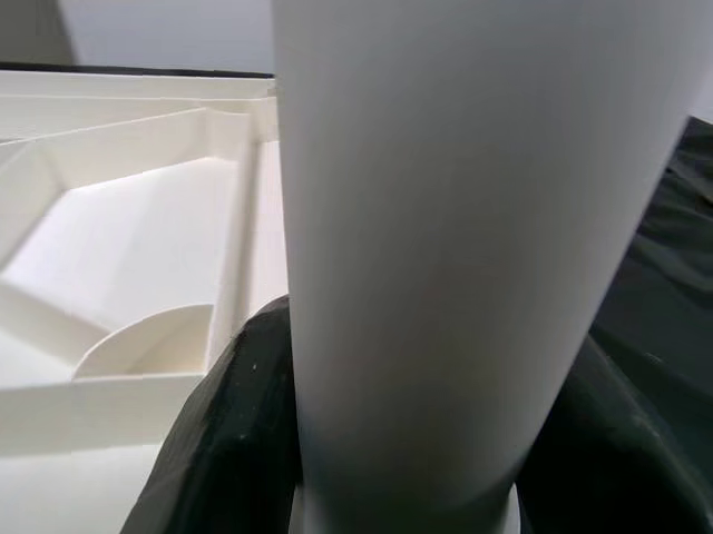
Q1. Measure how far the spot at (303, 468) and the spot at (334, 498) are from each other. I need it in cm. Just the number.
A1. 0.6

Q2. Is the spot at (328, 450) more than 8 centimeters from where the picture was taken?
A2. No.

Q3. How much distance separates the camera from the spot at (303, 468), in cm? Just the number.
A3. 6.4

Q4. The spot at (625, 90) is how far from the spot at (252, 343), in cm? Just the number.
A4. 5.4

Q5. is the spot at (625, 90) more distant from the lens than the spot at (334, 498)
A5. No.

